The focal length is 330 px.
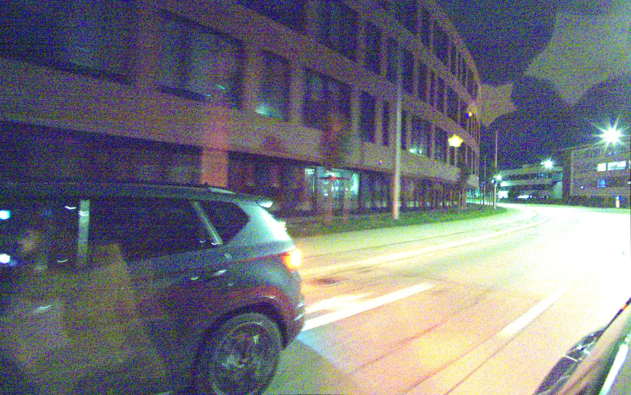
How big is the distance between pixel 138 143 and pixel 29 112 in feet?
12.1

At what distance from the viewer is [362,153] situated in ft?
63.2

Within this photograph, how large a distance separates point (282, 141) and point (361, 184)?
896 centimetres

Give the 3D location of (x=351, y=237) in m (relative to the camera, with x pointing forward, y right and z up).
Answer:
(10.37, 1.28, -1.34)

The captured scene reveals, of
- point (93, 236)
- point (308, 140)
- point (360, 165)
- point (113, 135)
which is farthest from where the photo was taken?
point (360, 165)

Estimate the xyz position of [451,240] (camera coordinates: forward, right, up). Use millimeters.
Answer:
(10357, 4434, -1423)

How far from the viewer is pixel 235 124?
525 inches

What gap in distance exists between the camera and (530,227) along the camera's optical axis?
55.5 ft

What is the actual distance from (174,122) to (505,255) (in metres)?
11.2

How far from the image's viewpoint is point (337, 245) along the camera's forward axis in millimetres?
8846

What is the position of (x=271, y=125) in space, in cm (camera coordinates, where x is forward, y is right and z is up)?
(1458, -177, 292)

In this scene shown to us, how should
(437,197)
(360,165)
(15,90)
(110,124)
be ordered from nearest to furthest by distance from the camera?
(15,90) < (110,124) < (360,165) < (437,197)

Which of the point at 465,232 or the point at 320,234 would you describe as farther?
the point at 465,232

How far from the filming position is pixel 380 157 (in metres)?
20.7

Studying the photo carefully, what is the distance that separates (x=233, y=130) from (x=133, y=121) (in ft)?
12.0

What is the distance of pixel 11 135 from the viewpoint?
33.5ft

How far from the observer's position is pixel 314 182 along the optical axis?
1926cm

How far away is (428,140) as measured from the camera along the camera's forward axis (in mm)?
26962

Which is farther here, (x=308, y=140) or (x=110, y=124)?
(x=308, y=140)

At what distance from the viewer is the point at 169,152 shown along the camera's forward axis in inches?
534

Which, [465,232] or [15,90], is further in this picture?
[465,232]

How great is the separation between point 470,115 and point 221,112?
122 ft

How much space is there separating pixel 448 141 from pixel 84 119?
1107 inches
